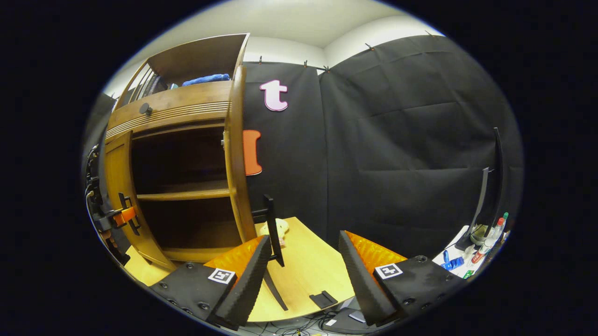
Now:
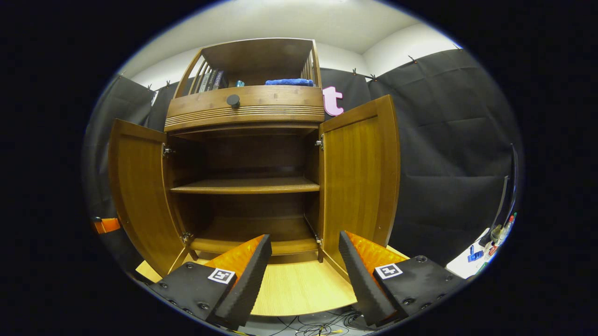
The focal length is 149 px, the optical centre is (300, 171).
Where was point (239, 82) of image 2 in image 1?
[173, 85]
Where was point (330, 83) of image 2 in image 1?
[274, 77]
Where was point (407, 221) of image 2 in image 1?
[365, 220]
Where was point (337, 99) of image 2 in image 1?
[281, 92]
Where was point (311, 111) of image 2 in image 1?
[215, 107]
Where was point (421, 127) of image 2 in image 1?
[374, 117]
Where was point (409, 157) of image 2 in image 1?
[361, 151]
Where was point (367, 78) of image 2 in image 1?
[319, 70]
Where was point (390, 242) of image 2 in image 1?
hidden
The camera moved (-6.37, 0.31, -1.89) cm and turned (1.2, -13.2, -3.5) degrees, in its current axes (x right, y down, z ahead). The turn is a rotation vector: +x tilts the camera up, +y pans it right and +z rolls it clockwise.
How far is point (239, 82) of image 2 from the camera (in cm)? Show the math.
In image 1: (173, 85)
Lens distortion: too large to triangulate
Estimated depth ≈ 21.0 cm
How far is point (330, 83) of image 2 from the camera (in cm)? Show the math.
In image 1: (274, 77)
Lens distortion: too large to triangulate
Estimated depth ≈ 36.0 cm
